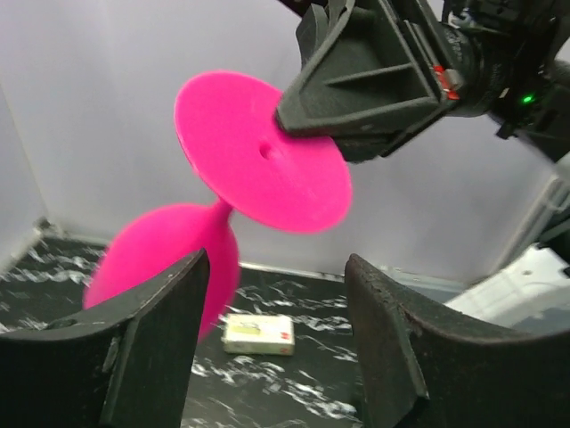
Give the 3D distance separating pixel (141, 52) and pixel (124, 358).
59.5 centimetres
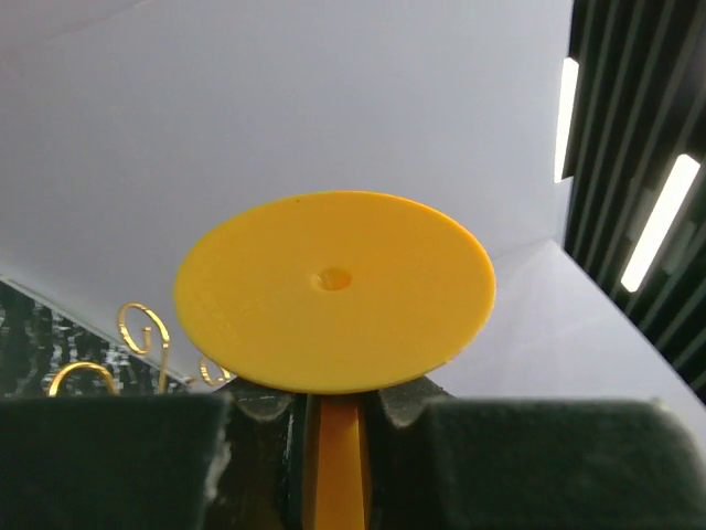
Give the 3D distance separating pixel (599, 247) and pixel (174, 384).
312.5 centimetres
